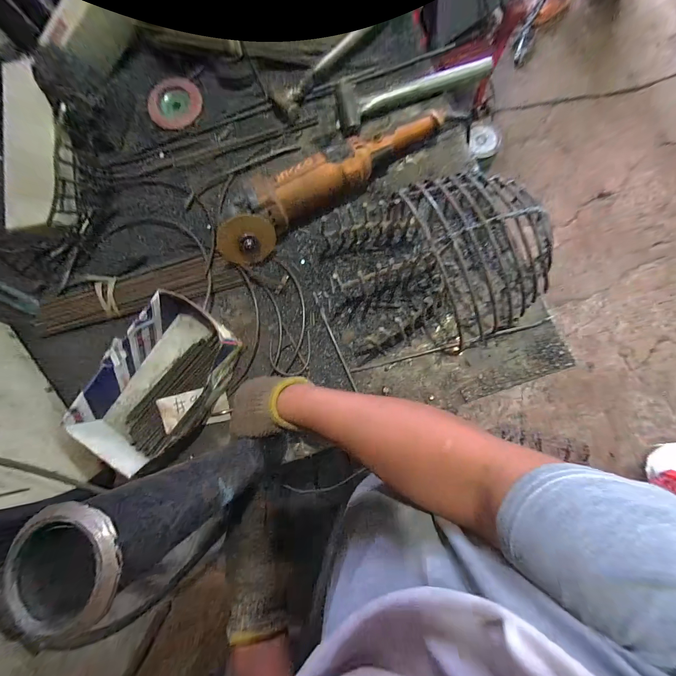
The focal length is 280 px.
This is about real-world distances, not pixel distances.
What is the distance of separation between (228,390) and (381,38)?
63.2 centimetres

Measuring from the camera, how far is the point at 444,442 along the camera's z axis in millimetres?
241

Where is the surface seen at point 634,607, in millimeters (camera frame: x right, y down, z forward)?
(136, 123, 130)

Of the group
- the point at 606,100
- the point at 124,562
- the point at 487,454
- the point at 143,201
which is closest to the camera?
the point at 124,562

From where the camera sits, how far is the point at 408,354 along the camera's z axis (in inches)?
16.40

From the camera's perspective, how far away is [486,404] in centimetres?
123.2

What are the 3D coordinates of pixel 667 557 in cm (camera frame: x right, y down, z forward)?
(15.6, 10.4, 13.4)

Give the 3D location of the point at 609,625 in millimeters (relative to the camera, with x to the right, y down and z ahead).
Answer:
(130, 137, 136)

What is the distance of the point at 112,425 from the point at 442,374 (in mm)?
502

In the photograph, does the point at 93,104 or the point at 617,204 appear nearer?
the point at 93,104

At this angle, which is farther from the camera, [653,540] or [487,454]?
[487,454]

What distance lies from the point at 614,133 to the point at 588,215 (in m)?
0.359

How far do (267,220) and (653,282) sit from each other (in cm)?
170.9

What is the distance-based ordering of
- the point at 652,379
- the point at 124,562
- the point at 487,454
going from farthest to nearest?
the point at 652,379 > the point at 487,454 > the point at 124,562

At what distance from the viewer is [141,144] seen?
0.503 metres

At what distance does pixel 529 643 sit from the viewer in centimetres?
12.6

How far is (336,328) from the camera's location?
43.5 centimetres

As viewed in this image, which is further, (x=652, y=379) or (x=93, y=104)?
(x=652, y=379)

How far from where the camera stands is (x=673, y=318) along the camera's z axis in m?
1.243

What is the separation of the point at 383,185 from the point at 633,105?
1.888 metres

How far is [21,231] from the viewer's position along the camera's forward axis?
1.420 ft

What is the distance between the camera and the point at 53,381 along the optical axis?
458 mm

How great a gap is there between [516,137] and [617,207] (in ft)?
1.851
